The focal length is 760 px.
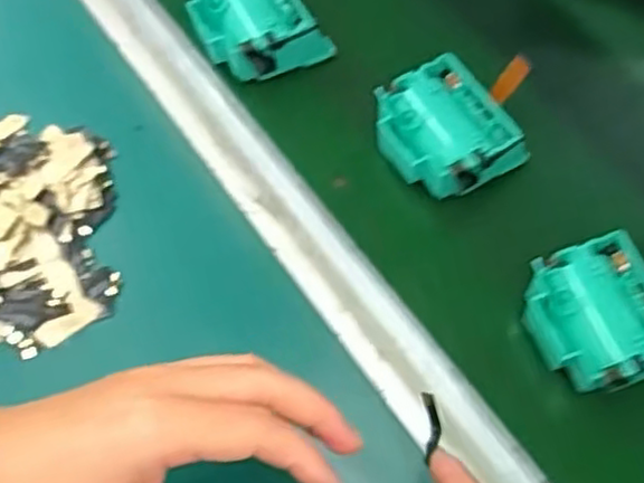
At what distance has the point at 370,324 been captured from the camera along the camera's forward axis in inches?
16.74

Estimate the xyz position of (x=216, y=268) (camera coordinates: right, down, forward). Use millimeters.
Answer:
(-61, 16, 445)

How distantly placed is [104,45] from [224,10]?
300 millimetres

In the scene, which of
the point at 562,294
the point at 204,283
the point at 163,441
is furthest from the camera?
the point at 204,283

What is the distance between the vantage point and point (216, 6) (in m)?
0.499

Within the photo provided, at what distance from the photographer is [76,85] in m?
0.790

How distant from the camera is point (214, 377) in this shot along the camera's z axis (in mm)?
301

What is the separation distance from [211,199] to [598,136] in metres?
0.252

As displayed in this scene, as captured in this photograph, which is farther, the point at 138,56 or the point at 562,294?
the point at 138,56

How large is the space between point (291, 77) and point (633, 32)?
244 millimetres

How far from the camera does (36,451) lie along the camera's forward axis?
0.913ft

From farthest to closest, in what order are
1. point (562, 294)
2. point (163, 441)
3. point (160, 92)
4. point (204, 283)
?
point (160, 92)
point (204, 283)
point (562, 294)
point (163, 441)

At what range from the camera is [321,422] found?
1.023 feet

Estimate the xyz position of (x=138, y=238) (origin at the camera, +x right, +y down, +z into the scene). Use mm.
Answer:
(-109, -1, 455)

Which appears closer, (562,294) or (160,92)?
(562,294)

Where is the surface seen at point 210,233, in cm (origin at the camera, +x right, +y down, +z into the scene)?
(-6.6, -0.5, 45.6)

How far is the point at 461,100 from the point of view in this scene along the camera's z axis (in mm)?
460

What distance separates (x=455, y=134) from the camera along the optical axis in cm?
45.1

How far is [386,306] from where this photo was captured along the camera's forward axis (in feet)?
1.418

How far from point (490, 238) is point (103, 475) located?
0.280 m

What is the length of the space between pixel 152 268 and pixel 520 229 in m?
0.222

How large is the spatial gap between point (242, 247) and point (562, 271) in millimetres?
182

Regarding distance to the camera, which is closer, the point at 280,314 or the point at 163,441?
the point at 163,441
